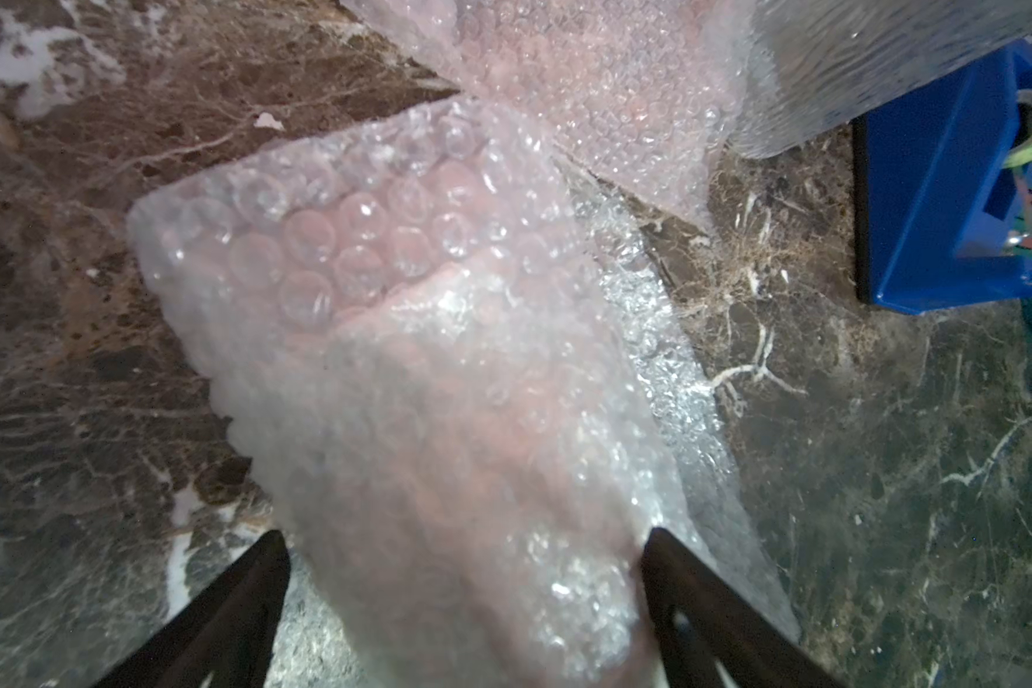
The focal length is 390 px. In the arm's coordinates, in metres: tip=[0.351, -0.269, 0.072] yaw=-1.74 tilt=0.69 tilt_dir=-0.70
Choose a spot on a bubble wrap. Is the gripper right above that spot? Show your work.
Bubble wrap: pixel (621, 64)
Where the gripper would land: (405, 489)
Gap right in the image ≈ 0.104 m
Gap up in the image ≈ 0.181 m
Image right, in the arm's axes = (cos(yaw), sin(yaw)) = (cos(-1.74), sin(-1.74)) = (-0.168, -0.986)
Image up, in the arm's axes = (-sin(yaw), cos(yaw)) = (0.986, -0.168)
Move = gap right × image right + gap up × image up = 0.104 × (-0.168, -0.986) + 0.181 × (0.986, -0.168) = (0.161, -0.133) m
Goal = tip + move = (0.351, -0.269) + (0.161, -0.133) = (0.512, -0.402) m
Length of the move = √(0.161² + (-0.133)²) = 0.209 m
Lined up (within 0.02 m)? 0.209 ≥ 0.02, so no
